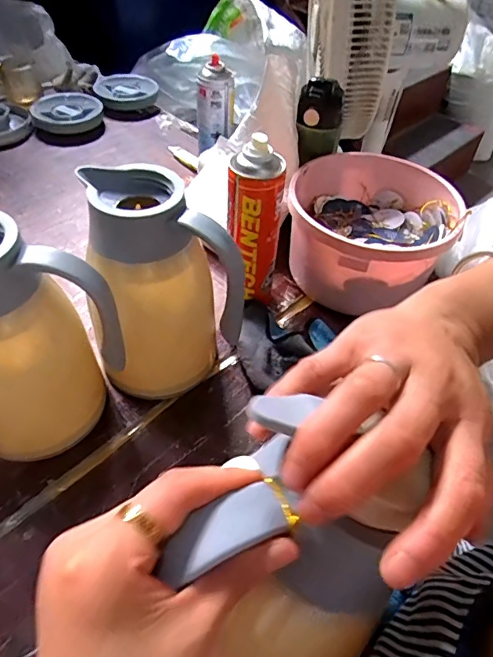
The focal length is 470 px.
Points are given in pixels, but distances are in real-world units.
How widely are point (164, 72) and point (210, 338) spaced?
1.46m

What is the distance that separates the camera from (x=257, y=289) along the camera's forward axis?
61.0 centimetres

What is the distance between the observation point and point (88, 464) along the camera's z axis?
486 millimetres

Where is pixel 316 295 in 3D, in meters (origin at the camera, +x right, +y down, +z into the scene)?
(0.097, -0.046, 0.644)

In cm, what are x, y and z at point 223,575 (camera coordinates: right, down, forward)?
(-0.9, 10.0, 18.8)

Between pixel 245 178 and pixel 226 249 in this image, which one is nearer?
pixel 226 249

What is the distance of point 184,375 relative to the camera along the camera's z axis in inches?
21.53

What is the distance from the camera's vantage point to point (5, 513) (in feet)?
1.48

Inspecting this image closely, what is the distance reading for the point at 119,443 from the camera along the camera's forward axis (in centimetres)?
50.2

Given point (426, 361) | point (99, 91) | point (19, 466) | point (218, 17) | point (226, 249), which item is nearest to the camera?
point (426, 361)

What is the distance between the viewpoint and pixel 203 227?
0.40m

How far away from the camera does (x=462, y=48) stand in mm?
1933

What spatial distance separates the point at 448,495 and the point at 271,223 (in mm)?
410

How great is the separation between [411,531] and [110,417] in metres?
0.41

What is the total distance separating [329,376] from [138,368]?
333 mm

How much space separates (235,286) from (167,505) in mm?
273

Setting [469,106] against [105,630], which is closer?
[105,630]

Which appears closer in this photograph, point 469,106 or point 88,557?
point 88,557

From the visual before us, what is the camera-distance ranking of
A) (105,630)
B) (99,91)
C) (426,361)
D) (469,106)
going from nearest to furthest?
(105,630)
(426,361)
(99,91)
(469,106)

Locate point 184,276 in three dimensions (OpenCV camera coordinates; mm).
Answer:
(-60, -50, 447)

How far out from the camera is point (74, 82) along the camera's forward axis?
1024 millimetres

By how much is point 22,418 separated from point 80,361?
7.5 centimetres

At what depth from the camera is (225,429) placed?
0.52 m
